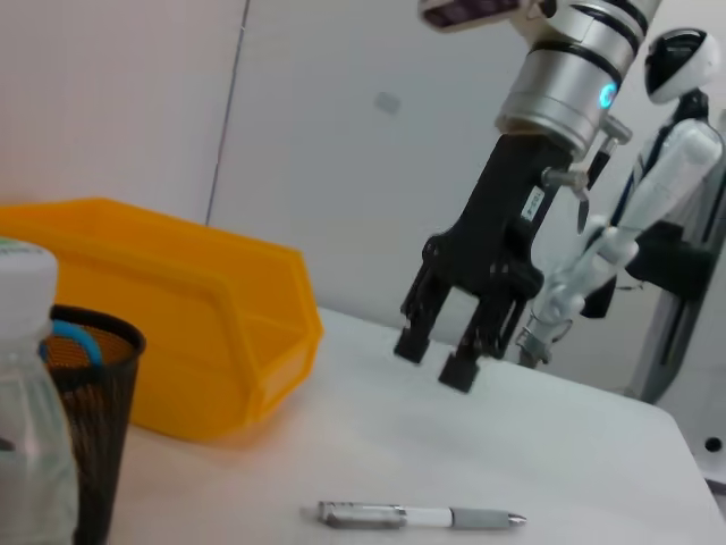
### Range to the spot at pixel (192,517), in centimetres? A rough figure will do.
38

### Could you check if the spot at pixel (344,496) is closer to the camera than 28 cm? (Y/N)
N

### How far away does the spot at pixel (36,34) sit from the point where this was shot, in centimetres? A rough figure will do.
54

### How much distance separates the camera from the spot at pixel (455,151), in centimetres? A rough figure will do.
81

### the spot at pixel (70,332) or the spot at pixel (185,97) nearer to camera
spot at pixel (70,332)

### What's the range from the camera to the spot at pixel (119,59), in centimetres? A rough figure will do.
64

